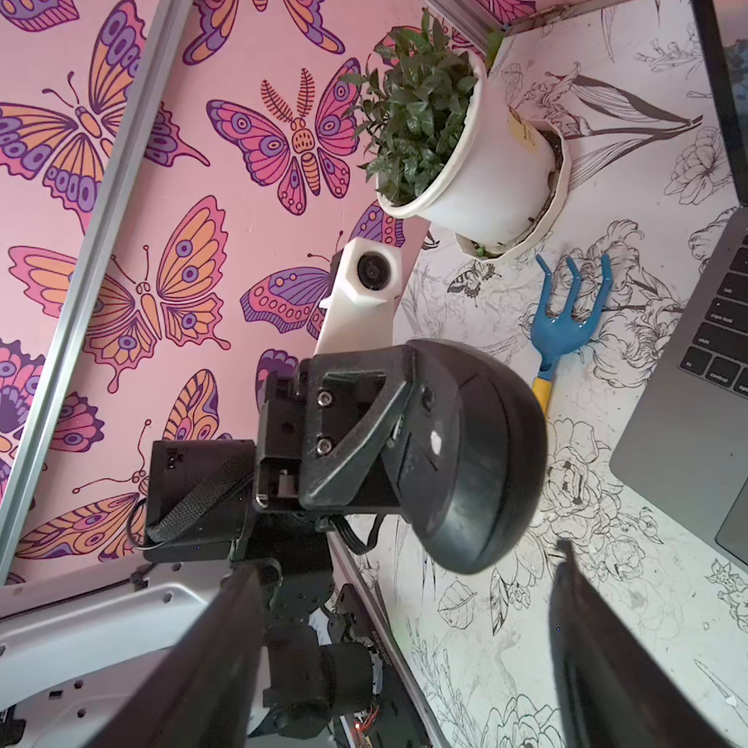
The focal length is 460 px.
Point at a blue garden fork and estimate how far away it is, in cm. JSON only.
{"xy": [561, 336], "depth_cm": 44.1}
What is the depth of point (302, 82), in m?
0.615
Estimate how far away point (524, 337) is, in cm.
48.7
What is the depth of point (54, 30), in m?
0.490
